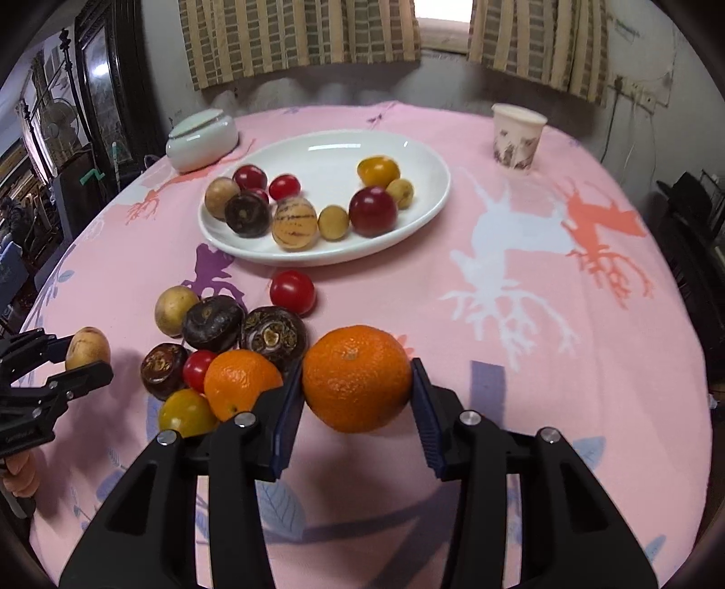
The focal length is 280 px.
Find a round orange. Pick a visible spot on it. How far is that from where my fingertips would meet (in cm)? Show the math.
Where the fingertips would meet: at (361, 372), depth: about 12.9 cm
Round orange: at (356, 373), depth: about 9.8 cm
Ahead = object depth - fingertip depth = 9.8 - 12.9 = -3.1 cm
Right of the fingertips: about -0.2 cm
Down from the fingertips: about -0.9 cm
Straight-line distance = sqrt(ahead^2 + right^2 + down^2) = sqrt((-3.1)^2 + (-0.2)^2 + (-0.9)^2) = 3.2 cm
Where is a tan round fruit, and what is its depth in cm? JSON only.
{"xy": [295, 217], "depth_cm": 19.6}
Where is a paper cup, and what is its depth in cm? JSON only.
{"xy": [517, 125], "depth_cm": 24.2}
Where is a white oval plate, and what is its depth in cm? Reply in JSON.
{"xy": [323, 160], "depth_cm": 32.5}
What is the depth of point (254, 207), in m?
0.221
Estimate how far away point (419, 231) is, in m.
0.237
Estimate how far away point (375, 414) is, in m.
0.098
